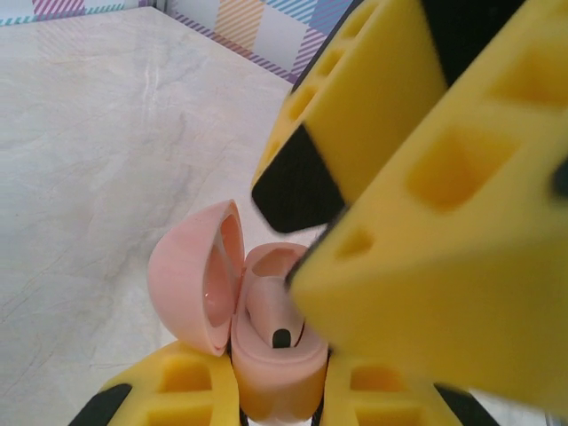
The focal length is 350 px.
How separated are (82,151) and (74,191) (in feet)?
0.177

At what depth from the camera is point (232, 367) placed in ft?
0.214

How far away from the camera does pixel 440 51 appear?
0.253 feet

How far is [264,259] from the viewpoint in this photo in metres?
0.095

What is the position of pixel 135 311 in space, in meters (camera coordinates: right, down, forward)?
(-0.100, 0.068, 0.241)

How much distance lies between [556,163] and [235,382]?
57 millimetres

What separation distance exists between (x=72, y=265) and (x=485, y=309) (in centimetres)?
27.5

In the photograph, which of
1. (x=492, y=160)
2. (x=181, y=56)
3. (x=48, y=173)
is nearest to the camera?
(x=492, y=160)

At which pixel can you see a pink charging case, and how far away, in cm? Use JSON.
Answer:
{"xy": [277, 368], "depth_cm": 6.3}

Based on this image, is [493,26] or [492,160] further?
[493,26]

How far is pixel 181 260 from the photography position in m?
0.067

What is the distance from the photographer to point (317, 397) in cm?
6.8

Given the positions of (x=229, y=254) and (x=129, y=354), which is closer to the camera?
(x=229, y=254)

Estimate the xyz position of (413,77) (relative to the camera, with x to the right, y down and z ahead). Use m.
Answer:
(0.030, -0.031, 0.078)

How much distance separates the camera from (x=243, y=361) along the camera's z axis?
0.210 ft

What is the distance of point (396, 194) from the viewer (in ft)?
0.139

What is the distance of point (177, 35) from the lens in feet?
1.906

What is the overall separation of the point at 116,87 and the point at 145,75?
0.054 m
